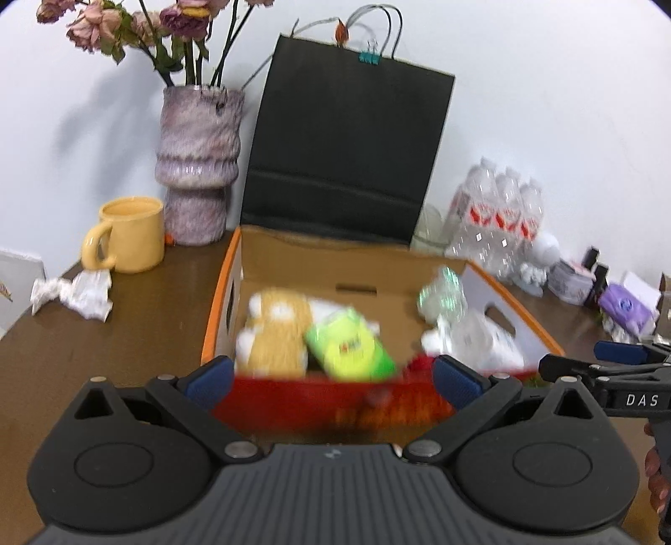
Operator: What's the range from the camera to the point at (450, 76) (inches)? A rough figure will do. Just the number.
Robot: 13
Operator: What's the range from the camera to the point at (217, 119) (inches)? A rough figure will do. Just the number.
Robot: 14
Operator: What's the range from the camera to the point at (475, 258) (inches)? A rough figure will do. Just the number.
Robot: 23
Operator: What's the range from the camera to the point at (201, 321) (inches)? A rough figure will do. Just the number.
Robot: 12
Operator: What's the range from the camera to the point at (193, 221) (inches)? A rough figure will do. Just the number.
Robot: 17
Operator: What's the range from the camera to the point at (324, 142) (inches)? A rough figure will do. Just the number.
Robot: 16
